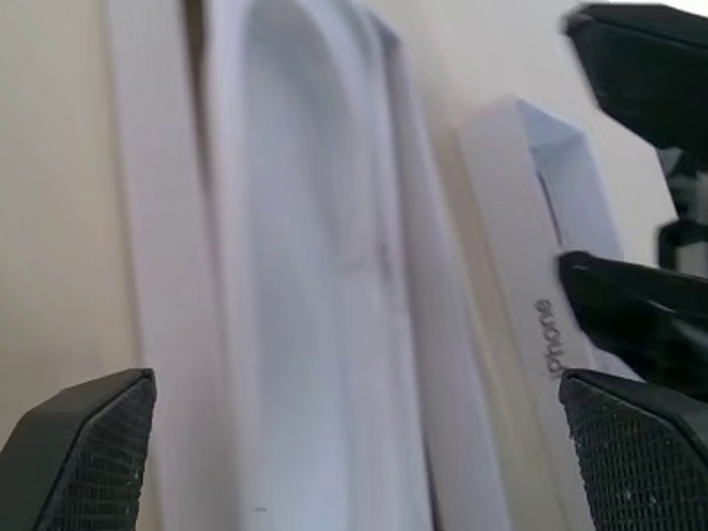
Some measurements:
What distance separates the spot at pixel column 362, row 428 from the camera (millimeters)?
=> 170
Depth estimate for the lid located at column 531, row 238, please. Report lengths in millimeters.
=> 293
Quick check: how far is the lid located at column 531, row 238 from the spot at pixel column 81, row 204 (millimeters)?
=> 206
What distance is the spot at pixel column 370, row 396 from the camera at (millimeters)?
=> 175
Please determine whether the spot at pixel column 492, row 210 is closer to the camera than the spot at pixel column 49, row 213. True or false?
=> false
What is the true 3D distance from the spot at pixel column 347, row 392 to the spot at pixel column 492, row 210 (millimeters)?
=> 146
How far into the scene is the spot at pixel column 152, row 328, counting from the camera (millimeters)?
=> 125
